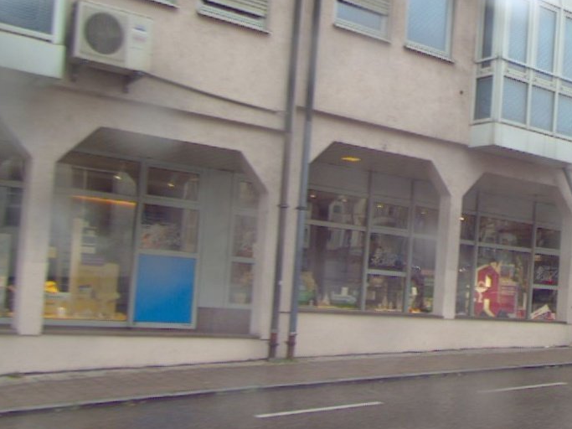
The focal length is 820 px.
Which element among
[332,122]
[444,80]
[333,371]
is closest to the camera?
[333,371]

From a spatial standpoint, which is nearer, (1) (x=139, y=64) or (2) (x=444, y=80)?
(1) (x=139, y=64)

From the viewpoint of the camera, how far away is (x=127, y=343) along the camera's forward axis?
1109cm

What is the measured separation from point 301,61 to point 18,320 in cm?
517

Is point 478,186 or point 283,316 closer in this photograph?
point 283,316

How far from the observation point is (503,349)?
43.3 ft

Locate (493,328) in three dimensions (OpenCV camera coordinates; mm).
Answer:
(3762, 1990, 14507)

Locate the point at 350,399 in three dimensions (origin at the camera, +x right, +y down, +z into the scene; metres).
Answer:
(1.02, 2.76, 12.75)

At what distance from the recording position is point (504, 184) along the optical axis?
57.5 ft

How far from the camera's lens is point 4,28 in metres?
9.69

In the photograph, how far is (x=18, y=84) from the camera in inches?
411

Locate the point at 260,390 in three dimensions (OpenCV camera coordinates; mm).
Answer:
(-353, 2438, 11926)

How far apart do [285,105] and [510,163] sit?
492 cm

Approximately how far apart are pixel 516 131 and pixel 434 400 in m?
4.64

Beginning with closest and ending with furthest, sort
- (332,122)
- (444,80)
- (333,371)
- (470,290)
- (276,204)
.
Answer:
(333,371), (276,204), (332,122), (444,80), (470,290)

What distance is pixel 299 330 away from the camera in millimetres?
12378

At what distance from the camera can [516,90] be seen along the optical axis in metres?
14.0

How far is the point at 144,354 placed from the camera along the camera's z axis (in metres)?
11.2

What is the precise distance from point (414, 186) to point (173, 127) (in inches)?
256

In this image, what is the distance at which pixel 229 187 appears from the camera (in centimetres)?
1428

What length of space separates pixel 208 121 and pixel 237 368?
128 inches

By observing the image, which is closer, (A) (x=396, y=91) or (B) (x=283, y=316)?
(B) (x=283, y=316)

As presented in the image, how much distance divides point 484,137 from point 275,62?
3.86 meters
